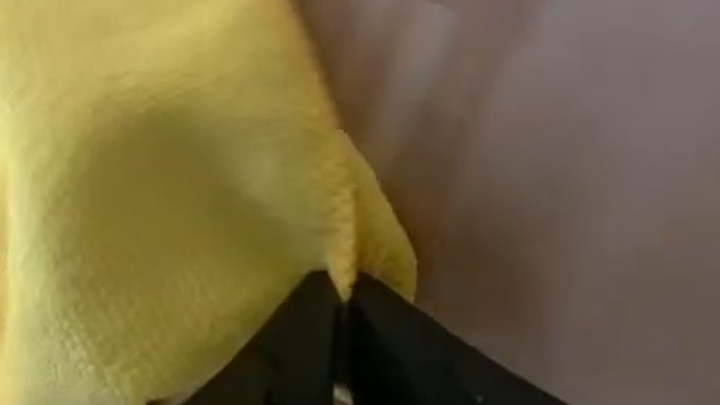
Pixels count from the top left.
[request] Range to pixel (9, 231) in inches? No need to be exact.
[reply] about 5 inches
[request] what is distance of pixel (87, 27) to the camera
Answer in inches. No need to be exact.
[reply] about 5 inches
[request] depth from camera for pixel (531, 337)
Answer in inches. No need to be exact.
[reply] about 4 inches
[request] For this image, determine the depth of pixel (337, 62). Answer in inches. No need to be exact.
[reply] about 5 inches
